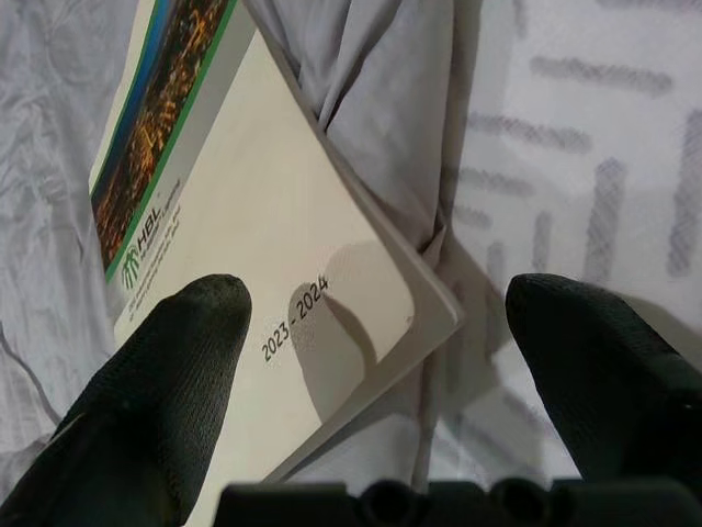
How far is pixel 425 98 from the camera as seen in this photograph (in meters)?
0.115

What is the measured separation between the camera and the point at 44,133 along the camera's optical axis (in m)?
0.401

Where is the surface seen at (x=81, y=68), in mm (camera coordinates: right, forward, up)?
(-199, 327, 142)

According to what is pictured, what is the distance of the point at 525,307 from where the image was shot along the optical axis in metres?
0.097

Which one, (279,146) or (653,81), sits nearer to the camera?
(653,81)

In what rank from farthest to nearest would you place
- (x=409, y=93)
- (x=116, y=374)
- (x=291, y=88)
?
1. (x=291, y=88)
2. (x=409, y=93)
3. (x=116, y=374)

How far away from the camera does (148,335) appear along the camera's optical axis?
0.071 meters

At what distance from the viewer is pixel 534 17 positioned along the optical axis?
0.360 ft

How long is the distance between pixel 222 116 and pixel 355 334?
111 millimetres

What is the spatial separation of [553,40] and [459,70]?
0.025 metres

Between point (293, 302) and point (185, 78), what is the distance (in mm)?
137

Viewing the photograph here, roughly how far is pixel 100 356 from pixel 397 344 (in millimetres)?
232

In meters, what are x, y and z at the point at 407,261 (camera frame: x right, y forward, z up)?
(0.013, 0.101, 0.000)

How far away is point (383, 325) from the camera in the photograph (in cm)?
10.4

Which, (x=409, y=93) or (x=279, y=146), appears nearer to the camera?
(x=409, y=93)

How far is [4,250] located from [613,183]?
623mm

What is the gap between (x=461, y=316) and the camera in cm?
9.6

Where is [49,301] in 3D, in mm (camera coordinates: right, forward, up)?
(-266, 391, -36)

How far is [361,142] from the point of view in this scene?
113 mm

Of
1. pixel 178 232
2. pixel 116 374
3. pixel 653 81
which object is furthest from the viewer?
pixel 178 232

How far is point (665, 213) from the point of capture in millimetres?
93

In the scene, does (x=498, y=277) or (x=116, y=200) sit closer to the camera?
(x=498, y=277)

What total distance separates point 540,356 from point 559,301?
0.015 m
